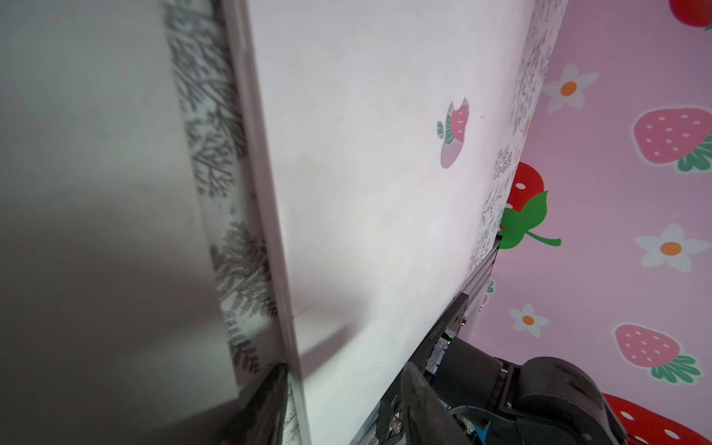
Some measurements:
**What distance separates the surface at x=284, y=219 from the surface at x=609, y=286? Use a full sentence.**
The Euclidean distance from the surface at x=284, y=219 to the surface at x=609, y=286 measures 21.4 inches.

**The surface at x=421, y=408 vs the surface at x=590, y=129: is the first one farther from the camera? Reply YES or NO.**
NO

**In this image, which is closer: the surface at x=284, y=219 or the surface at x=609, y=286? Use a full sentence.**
Of the surface at x=284, y=219 and the surface at x=609, y=286, the shallower in depth is the surface at x=284, y=219.

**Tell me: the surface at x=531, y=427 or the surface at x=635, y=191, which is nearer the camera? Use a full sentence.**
Of the surface at x=531, y=427 and the surface at x=635, y=191, the lower depth value goes to the surface at x=531, y=427.

